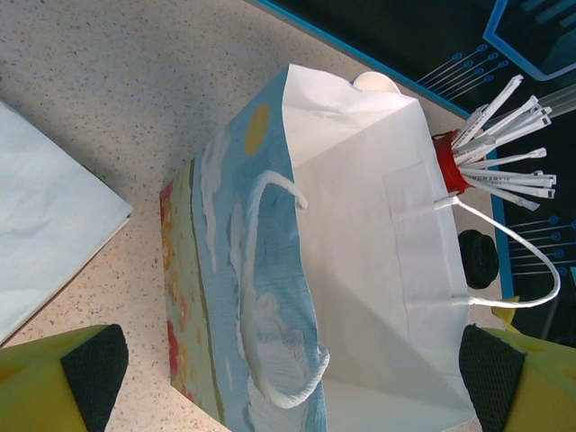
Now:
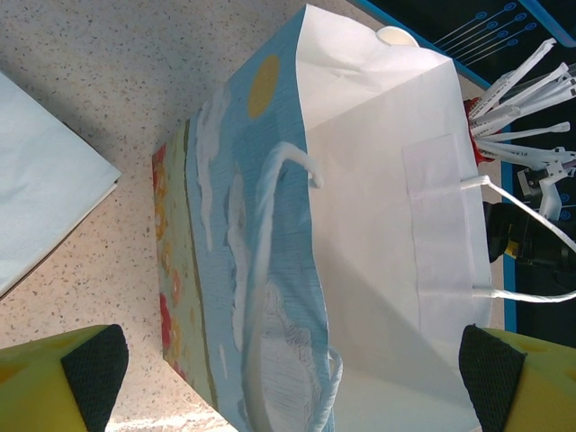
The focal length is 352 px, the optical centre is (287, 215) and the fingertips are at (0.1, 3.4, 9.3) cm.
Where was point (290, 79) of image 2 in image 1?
[278, 122]
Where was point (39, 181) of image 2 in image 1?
[60, 217]
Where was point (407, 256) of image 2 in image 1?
[393, 272]
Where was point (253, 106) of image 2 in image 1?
[249, 145]
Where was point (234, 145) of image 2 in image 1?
[234, 178]
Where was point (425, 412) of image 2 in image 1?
[418, 418]
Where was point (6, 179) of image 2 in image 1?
[32, 217]
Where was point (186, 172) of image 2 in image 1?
[192, 204]
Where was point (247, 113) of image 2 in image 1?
[245, 151]
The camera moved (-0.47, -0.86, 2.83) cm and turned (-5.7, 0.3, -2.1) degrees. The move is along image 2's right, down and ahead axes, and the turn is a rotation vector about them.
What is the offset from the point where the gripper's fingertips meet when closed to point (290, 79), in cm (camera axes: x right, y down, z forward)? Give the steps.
Match in image 1: (278, 122)
Lens distortion: small
With the camera's turn undone = (278, 122) rotated by (5.7, -0.3, 2.1) degrees = (280, 83)
Parallax in x = 280 − 290 = -10 px
Pixels from centre = 280 − 287 = -7 px
Depth = (focal length × move right − pixels from centre × move ahead) / parallax = (352 × (-0.47) − (-7) × 2.83) / (-10) = (-165.44 − (-19.81)) / (-10) = -145.63 / (-10) = 14.6 cm
Right of the camera = (x − centre x) × depth / focal length = (290 − 287) × 14.6 / 352 = 0.1 cm
Down from the camera = (y − centre y) × depth / focal length = (79 − 215) × 14.6 / 352 = -5.6 cm
Offset = (right, down, depth) − fingertips = (0.1, -5.6, 14.6) − (0.1, 3.4, 9.3) = (0.0, -9.0, 5.3) cm
Between the fingers? no
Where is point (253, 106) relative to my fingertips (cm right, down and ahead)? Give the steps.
Match in image 1: (249, 145)
Lens distortion: small
With the camera's turn undone = (249, 145) rotated by (5.7, -0.3, 2.1) degrees = (249, 106)
Parallax in x = 249 − 253 = -4 px, too small to triangulate
Depth ≈ 16.9 cm
Right of the camera = (x − centre x) × depth / focal length = (253 − 287) × 16.9 / 352 = -1.6 cm
Down from the camera = (y − centre y) × depth / focal length = (106 − 215) × 16.9 / 352 = -5.2 cm
Offset = (right, down, depth) − fingertips = (-1.6, -5.2, 16.9) − (0.1, 3.4, 9.3) = (-1.7, -8.6, 7.6) cm
Between the fingers? no
